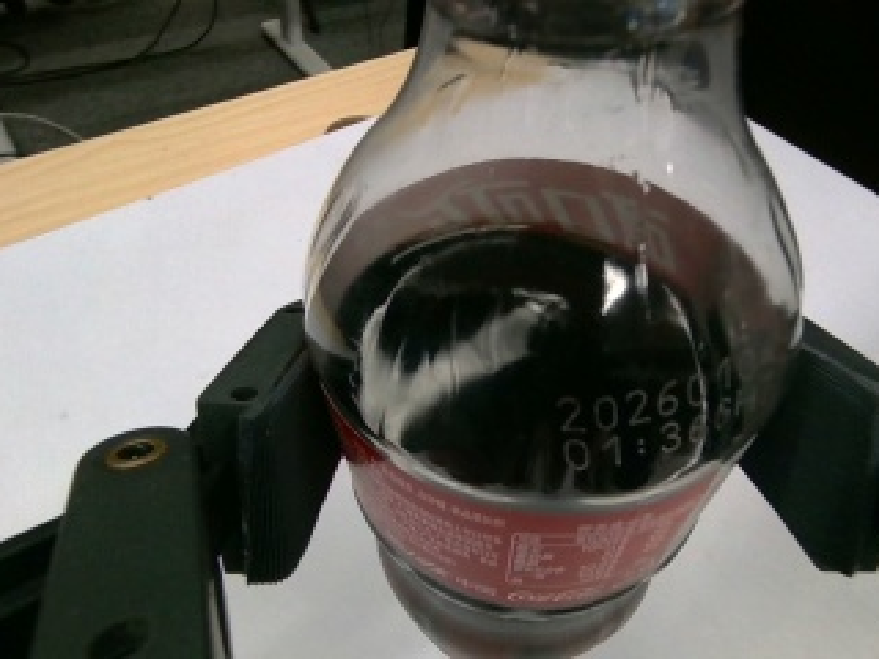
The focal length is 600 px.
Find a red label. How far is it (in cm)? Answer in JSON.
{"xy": [523, 558], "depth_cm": 7.5}
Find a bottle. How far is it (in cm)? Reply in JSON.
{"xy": [556, 259], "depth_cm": 6.6}
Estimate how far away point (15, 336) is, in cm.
25.6
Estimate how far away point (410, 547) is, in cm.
8.3
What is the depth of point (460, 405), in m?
0.07
